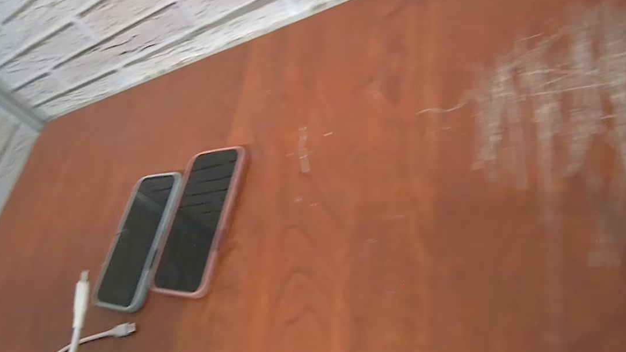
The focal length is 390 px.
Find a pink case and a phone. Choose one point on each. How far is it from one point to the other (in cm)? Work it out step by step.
Pink case: pixel (242, 155), depth ≈ 40.6 cm
Phone: pixel (188, 254), depth ≈ 38.1 cm
Gap in the image plane ≈ 10.7 cm
Depth gap = 40.6 − 38.1 = 2.5 cm
Distance = √(gap in the image plane² + depth gap²) = √(10.7² + 2.5²) = 11.0 cm
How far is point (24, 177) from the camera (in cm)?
73.6
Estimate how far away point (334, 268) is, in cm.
29.5
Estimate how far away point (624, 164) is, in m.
0.22
